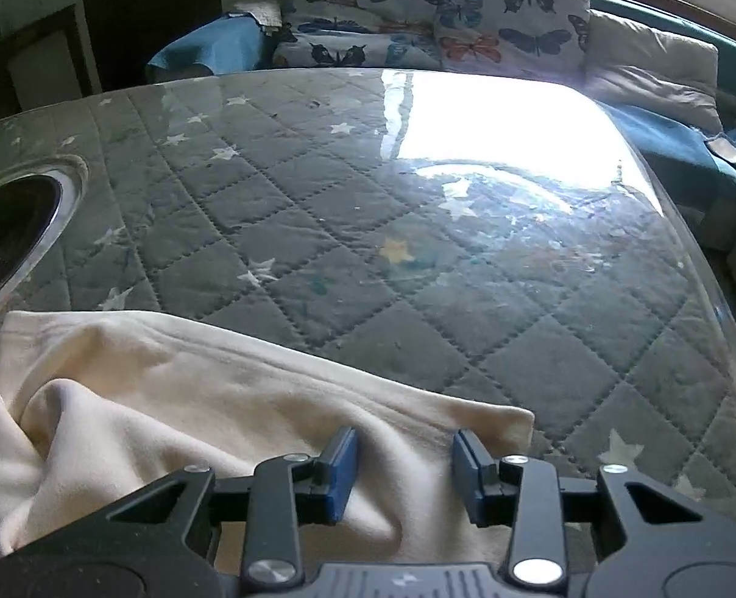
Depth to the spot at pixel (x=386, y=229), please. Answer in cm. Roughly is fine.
27 centimetres
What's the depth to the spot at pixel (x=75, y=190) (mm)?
334 millimetres
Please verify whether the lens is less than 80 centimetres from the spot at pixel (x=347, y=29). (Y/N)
N
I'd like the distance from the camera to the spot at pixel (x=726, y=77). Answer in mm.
1288 millimetres
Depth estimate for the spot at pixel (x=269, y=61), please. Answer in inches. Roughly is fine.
59 inches
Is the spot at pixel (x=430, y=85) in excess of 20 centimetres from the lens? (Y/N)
Y
